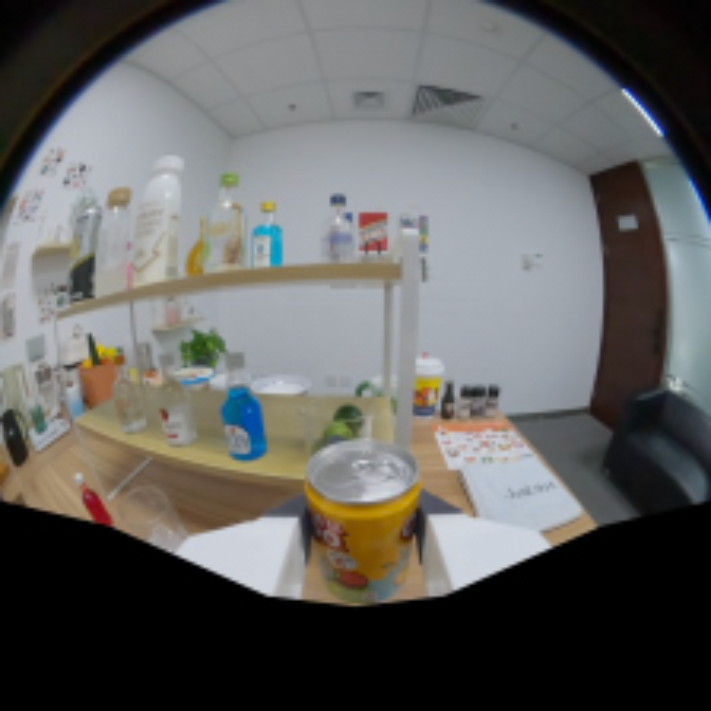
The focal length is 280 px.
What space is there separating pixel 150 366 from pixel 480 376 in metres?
2.145

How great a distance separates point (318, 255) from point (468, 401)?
161.9 cm

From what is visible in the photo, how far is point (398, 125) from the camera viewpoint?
1624 mm

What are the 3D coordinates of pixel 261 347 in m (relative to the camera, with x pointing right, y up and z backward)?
(-0.733, 0.077, -2.086)

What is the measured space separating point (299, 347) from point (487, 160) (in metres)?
2.214

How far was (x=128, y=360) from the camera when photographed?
0.659 metres

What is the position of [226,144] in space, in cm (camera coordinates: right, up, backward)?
(-111.0, 184.1, -163.3)

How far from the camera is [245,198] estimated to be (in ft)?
5.977

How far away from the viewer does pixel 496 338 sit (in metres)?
1.988

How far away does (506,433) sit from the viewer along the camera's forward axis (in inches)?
22.67

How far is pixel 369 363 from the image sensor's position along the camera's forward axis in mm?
2081

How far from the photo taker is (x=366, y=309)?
1.988 m

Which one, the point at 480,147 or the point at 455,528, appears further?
the point at 480,147

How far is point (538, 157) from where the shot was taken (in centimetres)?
156.9

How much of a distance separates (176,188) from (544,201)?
2644mm

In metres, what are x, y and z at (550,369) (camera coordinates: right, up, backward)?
(1.734, -0.110, -2.022)

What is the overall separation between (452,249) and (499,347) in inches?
33.73

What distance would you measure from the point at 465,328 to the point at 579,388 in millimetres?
1474

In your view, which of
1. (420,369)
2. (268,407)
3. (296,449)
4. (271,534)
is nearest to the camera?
(271,534)

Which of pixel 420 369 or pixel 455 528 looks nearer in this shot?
pixel 455 528

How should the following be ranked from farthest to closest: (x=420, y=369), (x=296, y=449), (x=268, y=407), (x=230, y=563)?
(x=420, y=369), (x=268, y=407), (x=296, y=449), (x=230, y=563)

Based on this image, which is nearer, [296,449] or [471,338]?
[296,449]

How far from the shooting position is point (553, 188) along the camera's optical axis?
1637 mm
